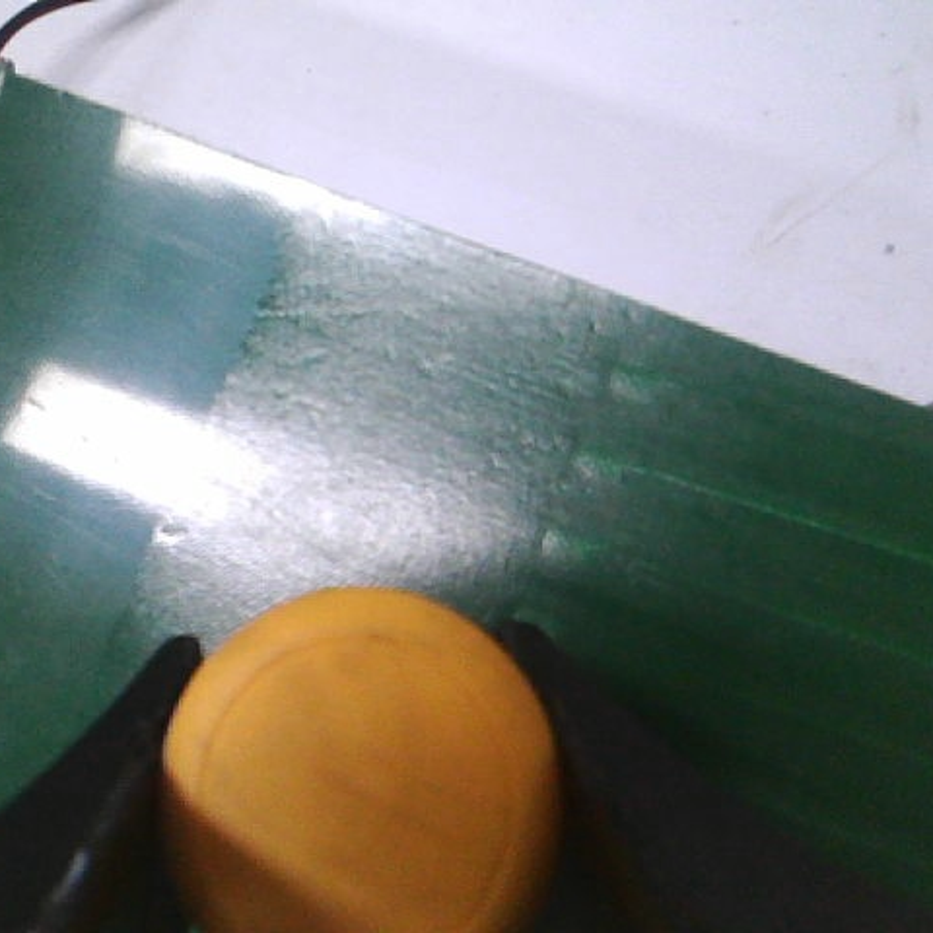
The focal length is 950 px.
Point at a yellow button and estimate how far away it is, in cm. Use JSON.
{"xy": [362, 782], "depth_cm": 8.2}
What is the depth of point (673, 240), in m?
0.238
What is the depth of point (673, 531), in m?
0.160
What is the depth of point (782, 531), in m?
0.157
